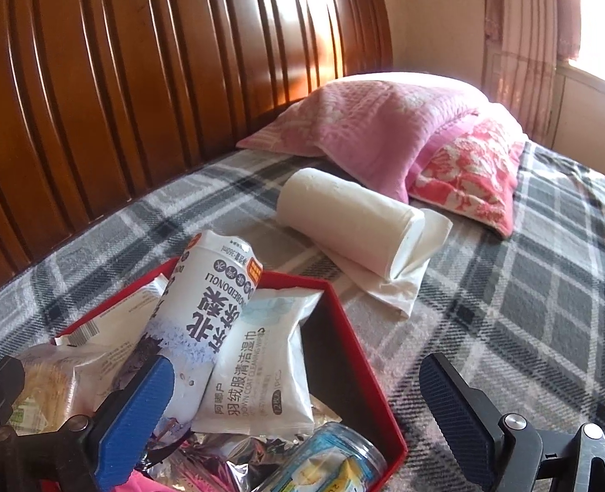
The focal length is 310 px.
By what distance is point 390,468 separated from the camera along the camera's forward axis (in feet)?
0.439

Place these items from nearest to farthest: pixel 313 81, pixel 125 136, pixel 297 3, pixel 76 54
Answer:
pixel 76 54 < pixel 125 136 < pixel 297 3 < pixel 313 81

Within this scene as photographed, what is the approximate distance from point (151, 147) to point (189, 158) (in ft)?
0.250

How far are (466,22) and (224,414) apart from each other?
154.2cm

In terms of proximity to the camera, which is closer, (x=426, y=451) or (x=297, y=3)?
(x=426, y=451)

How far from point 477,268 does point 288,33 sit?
0.562 metres

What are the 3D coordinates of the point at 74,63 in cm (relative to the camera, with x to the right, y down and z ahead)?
(-29.8, -24.8, 28.0)

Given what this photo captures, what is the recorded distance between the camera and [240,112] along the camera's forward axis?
528 mm

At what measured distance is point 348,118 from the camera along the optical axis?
431 mm

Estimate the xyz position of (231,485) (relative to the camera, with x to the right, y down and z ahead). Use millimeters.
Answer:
(-43, 145, 146)

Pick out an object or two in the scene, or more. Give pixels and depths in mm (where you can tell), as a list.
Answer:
- white bottle [210, 312]
- can [320, 477]: 119 mm
- white tissue roll [349, 228]: 285 mm
- red hexagonal box [358, 362]: 203 mm

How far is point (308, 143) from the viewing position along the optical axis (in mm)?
498

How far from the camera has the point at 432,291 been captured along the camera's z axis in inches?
10.92

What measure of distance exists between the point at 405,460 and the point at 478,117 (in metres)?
0.617

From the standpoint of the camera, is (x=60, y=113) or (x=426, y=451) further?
(x=60, y=113)

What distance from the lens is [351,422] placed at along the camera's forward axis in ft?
0.604

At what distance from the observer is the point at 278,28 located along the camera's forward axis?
0.516 meters

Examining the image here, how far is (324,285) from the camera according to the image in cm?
24.4
